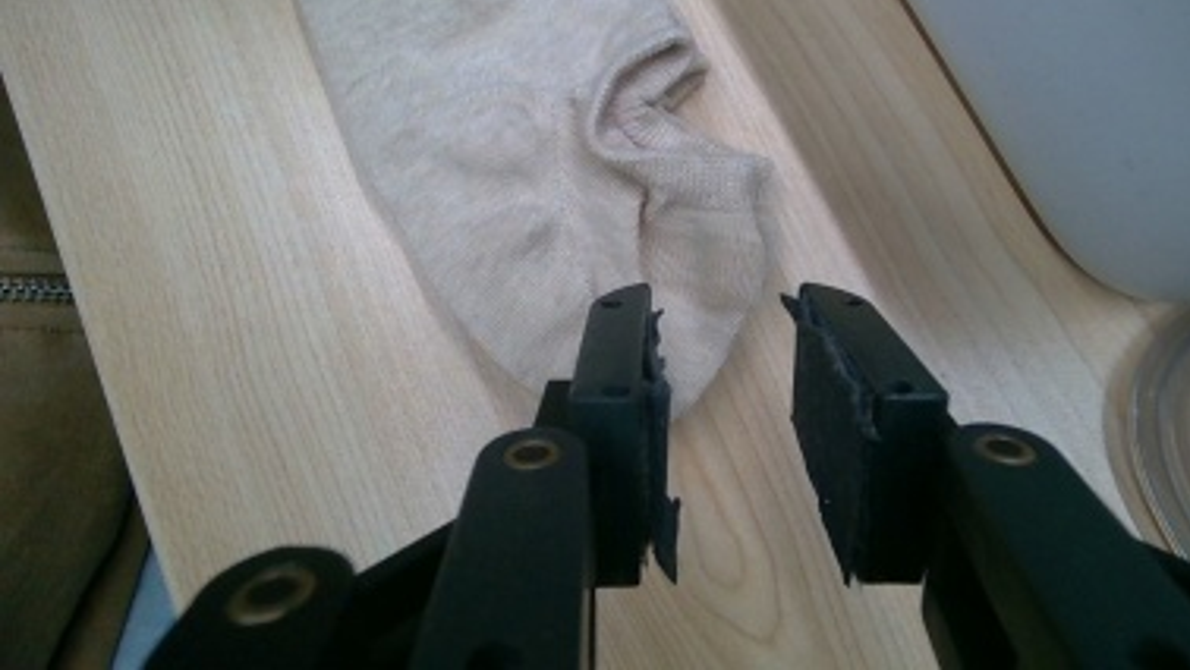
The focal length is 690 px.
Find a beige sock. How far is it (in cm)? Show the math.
Location: (511, 64)
Endpoints: (391, 217), (687, 37)
Size in pixels = sqrt((687 - 391)**2 + (217 - 37)**2) = 346 px
True size ~ 8.6 cm
Distance from the camera = focal length * true size / size in pixels = 690 * 8.6 / 346 = 17.2 cm
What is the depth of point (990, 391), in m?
0.163
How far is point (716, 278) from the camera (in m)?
0.164
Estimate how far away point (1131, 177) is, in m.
0.131
